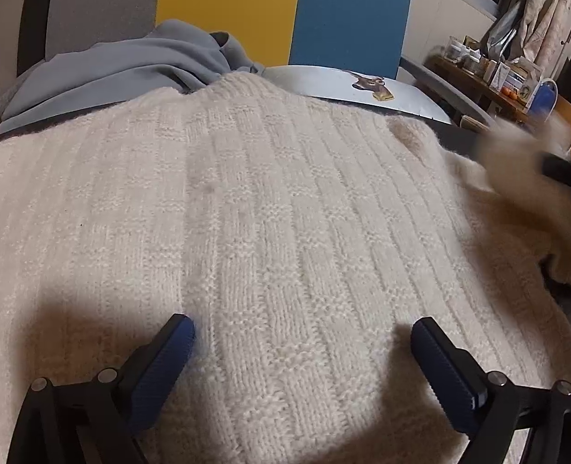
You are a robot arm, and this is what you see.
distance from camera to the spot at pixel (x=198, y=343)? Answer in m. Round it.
Somewhere near 0.10 m.

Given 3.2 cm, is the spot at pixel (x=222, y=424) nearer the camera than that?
no

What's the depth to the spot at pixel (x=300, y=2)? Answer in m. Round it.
0.59 m or so.

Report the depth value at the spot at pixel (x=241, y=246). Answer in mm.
It's roughly 130 mm from the lens.

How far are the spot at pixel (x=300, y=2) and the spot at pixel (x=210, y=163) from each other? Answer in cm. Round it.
It comes to 74 cm.

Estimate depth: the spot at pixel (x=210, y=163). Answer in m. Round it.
Looks like 0.17 m.

